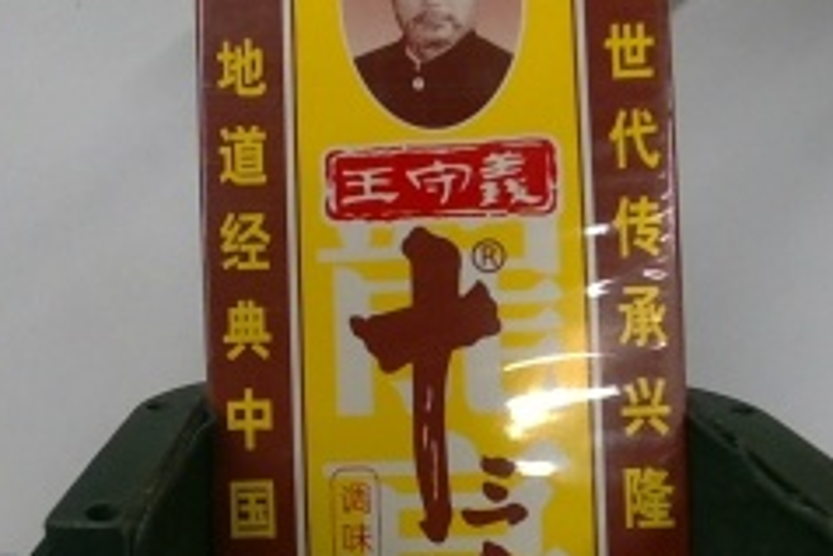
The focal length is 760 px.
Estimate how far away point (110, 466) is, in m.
0.075
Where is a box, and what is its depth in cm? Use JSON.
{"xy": [446, 333], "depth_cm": 8.3}
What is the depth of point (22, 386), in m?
0.214
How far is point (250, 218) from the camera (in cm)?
8.4
